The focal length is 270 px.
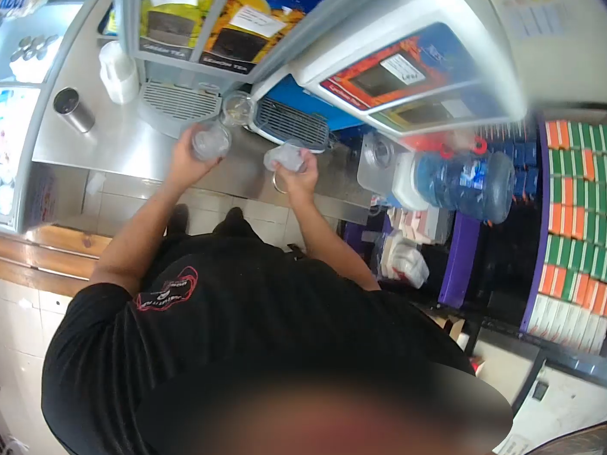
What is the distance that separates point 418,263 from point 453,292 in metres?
0.288

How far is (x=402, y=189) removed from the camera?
1006 mm

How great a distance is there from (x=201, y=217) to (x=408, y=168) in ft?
3.772

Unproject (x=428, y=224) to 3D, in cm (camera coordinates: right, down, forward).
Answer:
(65.0, -1.6, 127.4)

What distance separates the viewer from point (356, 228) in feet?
5.378

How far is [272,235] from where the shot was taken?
1.714 metres

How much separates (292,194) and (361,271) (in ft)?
0.789

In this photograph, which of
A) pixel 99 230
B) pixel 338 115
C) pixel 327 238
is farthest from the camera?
pixel 99 230

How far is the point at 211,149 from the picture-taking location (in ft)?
1.815

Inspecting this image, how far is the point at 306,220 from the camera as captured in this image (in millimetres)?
610

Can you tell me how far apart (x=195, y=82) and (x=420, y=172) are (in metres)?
0.843

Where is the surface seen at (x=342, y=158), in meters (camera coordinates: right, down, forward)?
(0.146, -0.250, 0.950)

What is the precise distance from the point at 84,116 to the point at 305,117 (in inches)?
24.98

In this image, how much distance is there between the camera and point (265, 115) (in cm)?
69.8

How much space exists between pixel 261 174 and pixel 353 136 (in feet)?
1.186

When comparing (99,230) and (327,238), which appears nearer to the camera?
(327,238)

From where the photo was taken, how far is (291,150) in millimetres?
669

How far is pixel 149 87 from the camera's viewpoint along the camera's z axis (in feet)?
1.799

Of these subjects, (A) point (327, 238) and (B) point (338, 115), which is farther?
(B) point (338, 115)

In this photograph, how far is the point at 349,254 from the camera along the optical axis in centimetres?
56.4

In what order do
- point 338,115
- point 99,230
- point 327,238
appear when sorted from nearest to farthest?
point 327,238 → point 338,115 → point 99,230

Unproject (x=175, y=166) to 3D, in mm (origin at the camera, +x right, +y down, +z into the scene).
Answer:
(-268, -132, 506)
